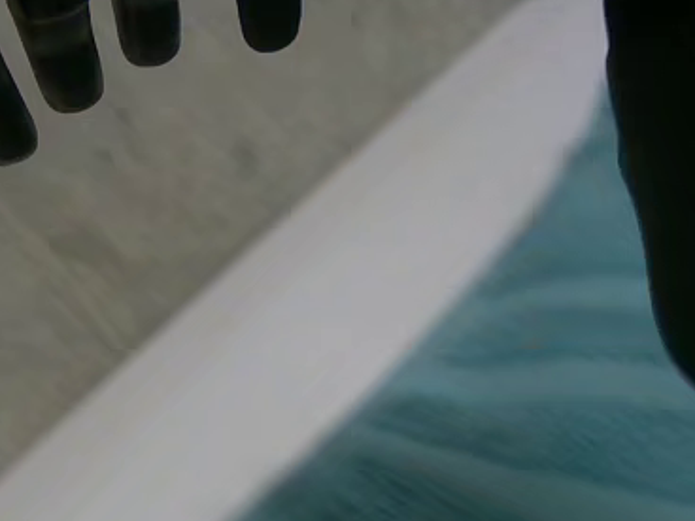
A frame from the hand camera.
- the bare worktop at [214, 431] depth: 41.9 cm
- sensor-to-spot at [444, 197] distance: 52.4 cm
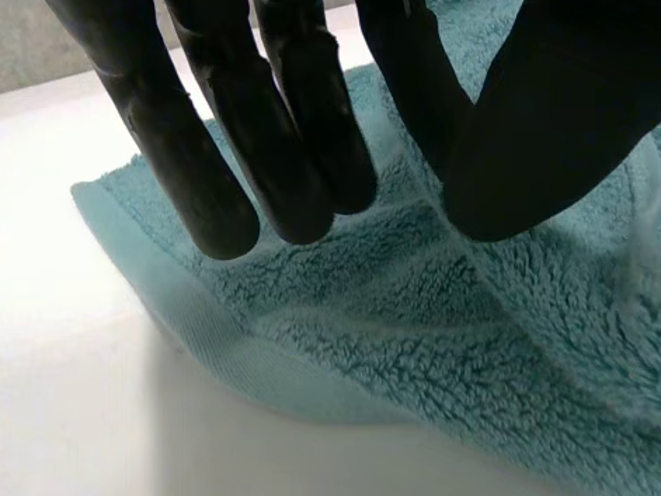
- the spot at [37, 217] depth: 42.0 cm
- sensor-to-spot at [55, 204] distance: 42.9 cm
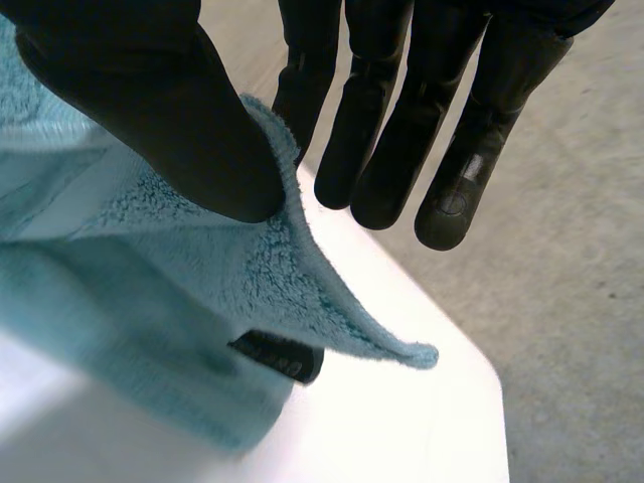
- the spot at [245, 67] depth: 69.9 cm
- sensor-to-spot at [296, 426] distance: 29.3 cm
